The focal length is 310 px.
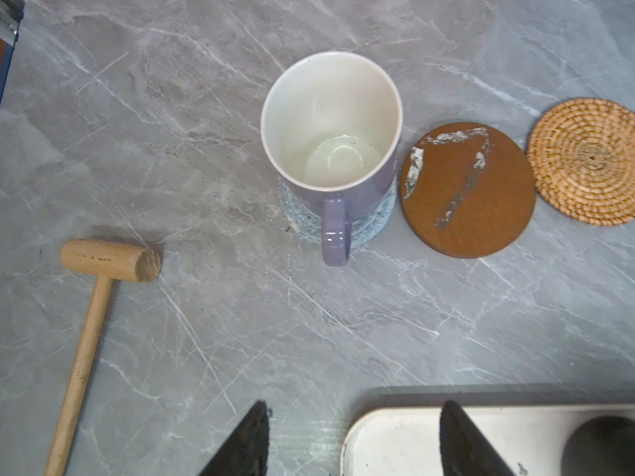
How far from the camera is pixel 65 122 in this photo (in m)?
0.35

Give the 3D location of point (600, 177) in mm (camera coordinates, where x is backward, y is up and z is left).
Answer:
(-227, 47, -232)

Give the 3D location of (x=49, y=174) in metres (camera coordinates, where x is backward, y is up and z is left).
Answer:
(-0.344, 0.058, 0.259)

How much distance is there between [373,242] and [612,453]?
0.658ft

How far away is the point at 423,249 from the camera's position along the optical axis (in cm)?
25.1

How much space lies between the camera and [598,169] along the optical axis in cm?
22.9

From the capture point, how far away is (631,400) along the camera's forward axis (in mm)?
196

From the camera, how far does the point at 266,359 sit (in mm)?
258

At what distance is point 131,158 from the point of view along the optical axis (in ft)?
1.08

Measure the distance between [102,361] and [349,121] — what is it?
27.8cm

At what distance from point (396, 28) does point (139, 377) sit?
1.233 ft

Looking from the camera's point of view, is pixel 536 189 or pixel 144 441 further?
pixel 144 441

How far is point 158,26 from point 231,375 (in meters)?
0.34

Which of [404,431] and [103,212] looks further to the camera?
[103,212]

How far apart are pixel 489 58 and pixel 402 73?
0.08m

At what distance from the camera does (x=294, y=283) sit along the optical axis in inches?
10.52

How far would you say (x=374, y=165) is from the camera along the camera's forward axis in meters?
0.26

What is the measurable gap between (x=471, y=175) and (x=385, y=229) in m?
0.08

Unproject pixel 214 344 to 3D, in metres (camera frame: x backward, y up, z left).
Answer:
(-0.270, -0.082, 0.082)

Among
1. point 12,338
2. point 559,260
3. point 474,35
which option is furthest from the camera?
point 12,338

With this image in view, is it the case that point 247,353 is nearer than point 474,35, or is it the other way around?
point 247,353

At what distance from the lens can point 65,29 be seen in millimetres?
386

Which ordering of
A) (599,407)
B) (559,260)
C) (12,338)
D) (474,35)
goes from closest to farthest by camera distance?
(599,407) < (559,260) < (474,35) < (12,338)
